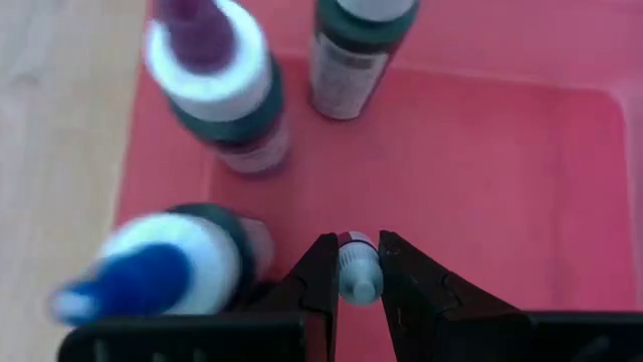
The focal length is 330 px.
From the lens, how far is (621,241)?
0.178 m

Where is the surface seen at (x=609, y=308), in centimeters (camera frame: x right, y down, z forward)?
(15.3, 6.6, 17.2)

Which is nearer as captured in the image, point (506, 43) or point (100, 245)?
point (100, 245)

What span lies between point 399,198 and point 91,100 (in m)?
0.166

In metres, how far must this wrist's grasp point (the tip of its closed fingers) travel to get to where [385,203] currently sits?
0.064

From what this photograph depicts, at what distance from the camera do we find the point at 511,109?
182 mm

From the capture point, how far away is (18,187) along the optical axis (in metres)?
0.157

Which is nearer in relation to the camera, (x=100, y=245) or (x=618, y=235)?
(x=100, y=245)

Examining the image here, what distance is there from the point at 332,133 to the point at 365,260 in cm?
9.7

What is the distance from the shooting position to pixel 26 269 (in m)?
0.152

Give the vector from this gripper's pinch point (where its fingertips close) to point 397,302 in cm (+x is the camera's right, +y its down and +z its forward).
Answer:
(0.8, 1.0, -2.9)

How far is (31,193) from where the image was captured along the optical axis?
157mm

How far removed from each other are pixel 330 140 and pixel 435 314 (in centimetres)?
12.3

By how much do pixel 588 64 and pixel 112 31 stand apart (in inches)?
10.56

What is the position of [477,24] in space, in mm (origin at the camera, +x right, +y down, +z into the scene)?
(89, -92, 187)

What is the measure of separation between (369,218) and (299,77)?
0.083 m

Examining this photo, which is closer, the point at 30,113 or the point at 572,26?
the point at 30,113

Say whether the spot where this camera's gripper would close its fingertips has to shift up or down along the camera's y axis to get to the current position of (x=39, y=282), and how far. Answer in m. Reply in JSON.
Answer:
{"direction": "down", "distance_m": 0.027}

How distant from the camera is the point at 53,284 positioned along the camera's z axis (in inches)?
6.01

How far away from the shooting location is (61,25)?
0.168 metres

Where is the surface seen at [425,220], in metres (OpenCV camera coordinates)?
(0.053, 0.019, 0.170)

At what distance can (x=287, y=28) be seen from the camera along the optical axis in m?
0.175

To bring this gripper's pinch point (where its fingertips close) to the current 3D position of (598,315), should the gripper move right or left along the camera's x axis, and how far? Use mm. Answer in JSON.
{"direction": "right", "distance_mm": 20}

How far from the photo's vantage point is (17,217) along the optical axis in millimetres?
155

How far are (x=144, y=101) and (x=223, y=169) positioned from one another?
55 millimetres
